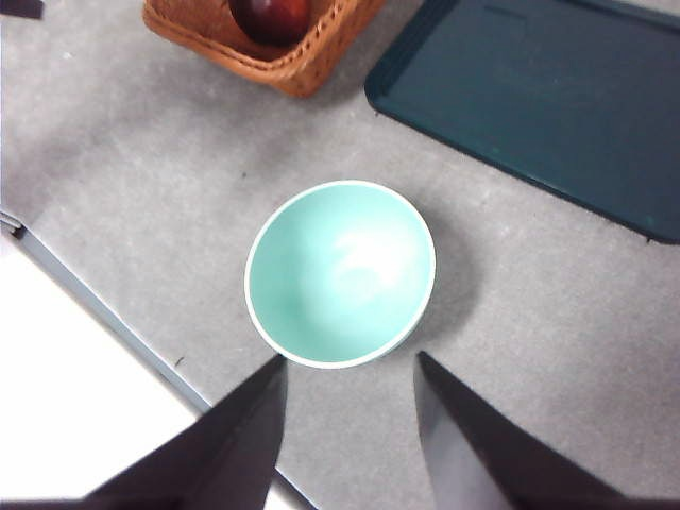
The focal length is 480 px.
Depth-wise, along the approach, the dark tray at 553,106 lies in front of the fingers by 26.0 cm.
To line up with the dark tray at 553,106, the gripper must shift right.
